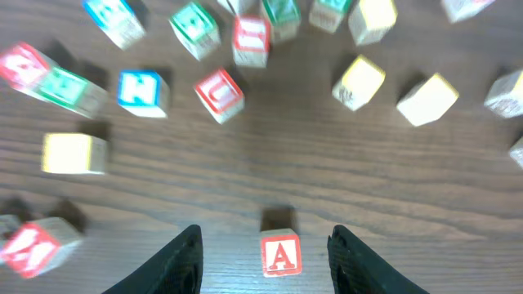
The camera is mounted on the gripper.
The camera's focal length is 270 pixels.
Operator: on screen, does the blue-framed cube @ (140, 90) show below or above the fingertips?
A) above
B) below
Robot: A
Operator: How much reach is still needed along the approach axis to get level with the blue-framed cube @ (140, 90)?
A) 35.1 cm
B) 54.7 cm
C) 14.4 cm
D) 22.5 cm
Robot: C
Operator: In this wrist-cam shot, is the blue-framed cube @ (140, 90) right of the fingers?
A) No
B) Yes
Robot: A
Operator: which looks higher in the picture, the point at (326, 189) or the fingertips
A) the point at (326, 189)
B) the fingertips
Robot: A
